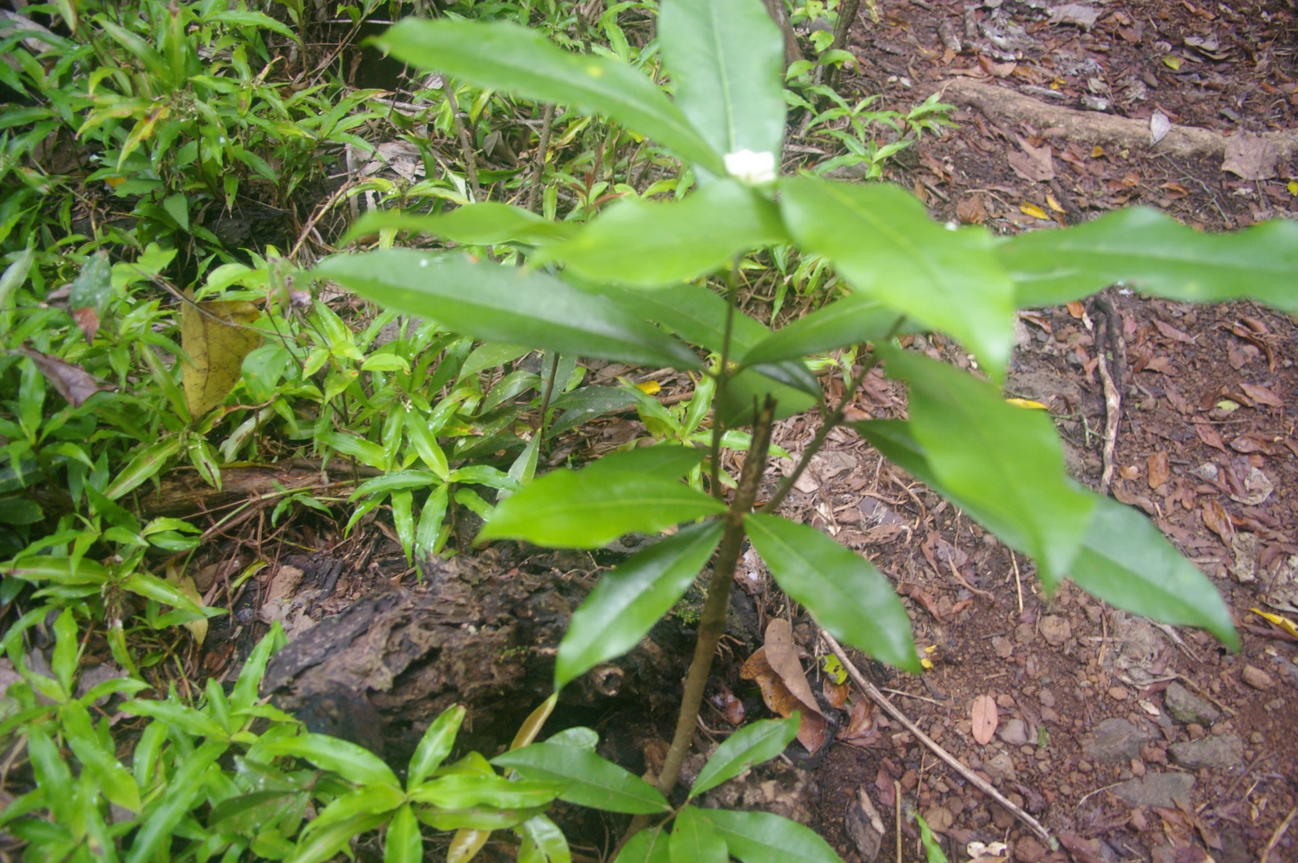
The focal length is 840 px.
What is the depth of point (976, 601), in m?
0.752
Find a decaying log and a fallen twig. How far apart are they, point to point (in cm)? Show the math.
Decaying log: pixel (465, 657), depth ≈ 57.0 cm
Fallen twig: pixel (932, 744), depth ≈ 66.2 cm
Difference across the image ≈ 36.3 cm
Depth difference = 66.2 - 57.0 = 9.2 cm
Straight-line distance = sqrt(difference across the image^2 + depth difference^2) = sqrt(36.3^2 + 9.2^2) = 37.4 cm
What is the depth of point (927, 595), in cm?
75.4
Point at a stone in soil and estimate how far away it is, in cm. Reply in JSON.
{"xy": [1156, 789], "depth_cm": 64.7}
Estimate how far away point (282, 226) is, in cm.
94.0
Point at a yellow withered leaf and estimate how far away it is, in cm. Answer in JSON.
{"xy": [214, 349], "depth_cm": 70.6}
